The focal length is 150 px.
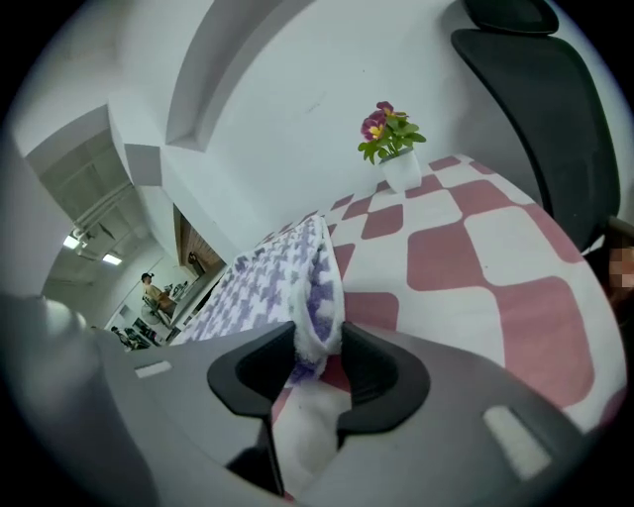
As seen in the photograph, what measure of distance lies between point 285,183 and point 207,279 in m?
1.358

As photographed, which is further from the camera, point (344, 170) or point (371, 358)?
point (344, 170)

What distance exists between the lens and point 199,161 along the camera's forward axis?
1.918ft

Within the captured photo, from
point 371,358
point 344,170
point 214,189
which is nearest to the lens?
point 371,358

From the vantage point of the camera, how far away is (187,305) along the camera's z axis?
0.962m

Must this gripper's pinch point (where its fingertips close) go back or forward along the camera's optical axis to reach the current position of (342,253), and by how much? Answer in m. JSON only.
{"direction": "forward", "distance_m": 0.106}

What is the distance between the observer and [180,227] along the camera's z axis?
157.1 centimetres

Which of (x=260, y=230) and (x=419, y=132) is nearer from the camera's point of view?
(x=419, y=132)

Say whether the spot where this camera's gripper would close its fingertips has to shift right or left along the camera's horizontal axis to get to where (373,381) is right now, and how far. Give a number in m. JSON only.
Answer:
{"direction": "right", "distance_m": 0.037}

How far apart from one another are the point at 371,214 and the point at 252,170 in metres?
0.575

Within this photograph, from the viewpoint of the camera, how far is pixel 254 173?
584 mm

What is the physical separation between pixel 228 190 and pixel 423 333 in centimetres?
90.0

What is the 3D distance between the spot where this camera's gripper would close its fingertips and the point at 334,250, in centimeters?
14.2

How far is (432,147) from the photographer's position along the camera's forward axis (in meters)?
0.283

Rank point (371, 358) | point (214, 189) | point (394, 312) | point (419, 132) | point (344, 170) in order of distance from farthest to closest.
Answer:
point (214, 189) → point (344, 170) → point (419, 132) → point (394, 312) → point (371, 358)

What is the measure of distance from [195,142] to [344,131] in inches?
31.66

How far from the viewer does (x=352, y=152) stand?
0.387 m

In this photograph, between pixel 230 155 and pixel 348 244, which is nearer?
pixel 348 244

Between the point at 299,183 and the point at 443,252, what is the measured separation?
52.2cm

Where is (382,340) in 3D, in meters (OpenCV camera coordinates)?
(0.036, 0.050, 0.072)

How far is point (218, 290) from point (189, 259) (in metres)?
2.860

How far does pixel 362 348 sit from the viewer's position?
0.073 m

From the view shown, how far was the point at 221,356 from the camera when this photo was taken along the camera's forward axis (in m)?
0.052

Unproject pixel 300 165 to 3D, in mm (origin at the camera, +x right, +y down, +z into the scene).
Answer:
(-60, -298, 481)

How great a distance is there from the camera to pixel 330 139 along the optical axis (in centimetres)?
38.3

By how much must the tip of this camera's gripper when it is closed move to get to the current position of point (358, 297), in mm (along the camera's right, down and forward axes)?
(46, -7, 32)

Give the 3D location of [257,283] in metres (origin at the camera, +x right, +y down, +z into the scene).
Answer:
(-0.104, 0.057, 0.242)
